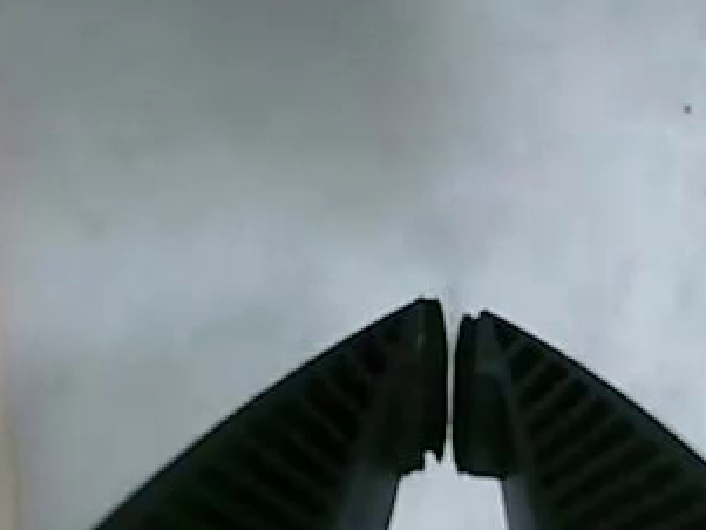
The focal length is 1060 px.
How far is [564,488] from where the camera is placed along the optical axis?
99 millimetres

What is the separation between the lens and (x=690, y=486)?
0.097 meters

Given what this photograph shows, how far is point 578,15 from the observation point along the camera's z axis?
0.477 ft

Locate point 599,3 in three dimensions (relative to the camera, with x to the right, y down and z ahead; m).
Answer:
(0.034, -0.037, 0.145)

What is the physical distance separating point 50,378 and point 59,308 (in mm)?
11

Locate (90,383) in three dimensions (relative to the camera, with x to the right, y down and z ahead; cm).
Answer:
(-3.9, 1.7, 16.7)

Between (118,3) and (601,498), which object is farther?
(118,3)

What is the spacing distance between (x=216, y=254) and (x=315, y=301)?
0.016m

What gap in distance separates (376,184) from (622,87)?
0.125ft

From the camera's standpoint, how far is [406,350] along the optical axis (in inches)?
4.78

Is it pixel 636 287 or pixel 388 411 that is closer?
pixel 388 411

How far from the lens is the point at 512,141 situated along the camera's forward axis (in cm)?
15.1

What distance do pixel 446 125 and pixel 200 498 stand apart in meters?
0.071

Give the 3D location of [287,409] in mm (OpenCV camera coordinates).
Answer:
(-7, 15, 112)

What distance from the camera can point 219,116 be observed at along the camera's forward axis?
0.510ft

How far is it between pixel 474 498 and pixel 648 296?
0.133 ft

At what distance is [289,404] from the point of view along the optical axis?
0.370 ft

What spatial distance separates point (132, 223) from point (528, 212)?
5.8 centimetres

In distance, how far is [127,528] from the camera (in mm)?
96

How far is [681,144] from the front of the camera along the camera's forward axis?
0.147 m
